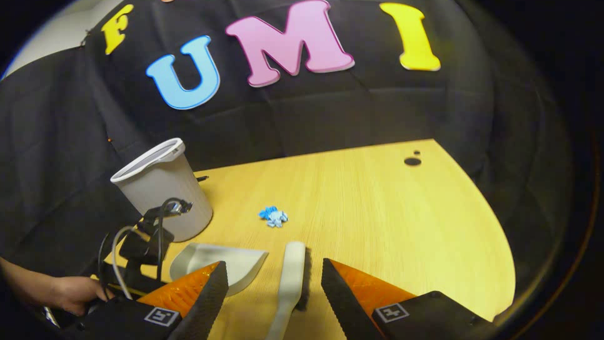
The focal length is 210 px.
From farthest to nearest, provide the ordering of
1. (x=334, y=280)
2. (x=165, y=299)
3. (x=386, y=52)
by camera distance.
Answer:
(x=386, y=52), (x=334, y=280), (x=165, y=299)

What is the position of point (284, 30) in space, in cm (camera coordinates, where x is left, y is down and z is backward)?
(1.9, -36.3, -35.4)

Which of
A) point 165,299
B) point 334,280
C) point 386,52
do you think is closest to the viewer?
point 165,299

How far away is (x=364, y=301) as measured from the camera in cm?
8.1

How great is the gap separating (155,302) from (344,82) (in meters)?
0.517

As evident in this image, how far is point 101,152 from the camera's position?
1.682 feet

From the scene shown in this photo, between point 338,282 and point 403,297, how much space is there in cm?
4.5

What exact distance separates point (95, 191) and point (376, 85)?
1067 mm

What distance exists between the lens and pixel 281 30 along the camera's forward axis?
1.157 ft

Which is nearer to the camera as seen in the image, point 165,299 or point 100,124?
point 165,299

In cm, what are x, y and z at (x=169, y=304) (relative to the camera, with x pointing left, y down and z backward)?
(6.4, 7.9, -6.2)

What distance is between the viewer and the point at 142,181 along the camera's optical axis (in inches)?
9.51

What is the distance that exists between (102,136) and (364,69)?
0.988m

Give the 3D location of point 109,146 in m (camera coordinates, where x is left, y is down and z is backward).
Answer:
(0.808, -0.135, -0.549)

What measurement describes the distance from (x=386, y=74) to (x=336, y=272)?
1.574 ft

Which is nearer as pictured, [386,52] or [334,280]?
[334,280]

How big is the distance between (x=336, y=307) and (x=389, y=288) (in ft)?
0.120

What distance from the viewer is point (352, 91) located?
1.444 feet

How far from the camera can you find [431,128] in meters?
0.473

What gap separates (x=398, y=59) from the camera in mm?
373

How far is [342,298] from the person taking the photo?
0.309 feet

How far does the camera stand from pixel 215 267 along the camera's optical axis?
118mm
